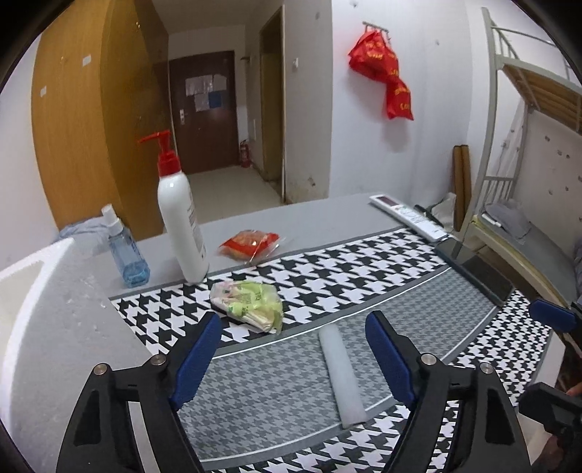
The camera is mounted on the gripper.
Of the houndstooth mat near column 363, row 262 and the pale foam roll, the camera is farther from the houndstooth mat.
Of the red snack packet near column 248, row 245 and the remote, the camera is farther from the remote.
Of the phone and the white pump bottle near column 180, row 222, the camera is farther from the phone.
Of the tabletop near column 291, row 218 and the crumpled green-and-white packet near column 248, row 304, the camera is farther from the tabletop.
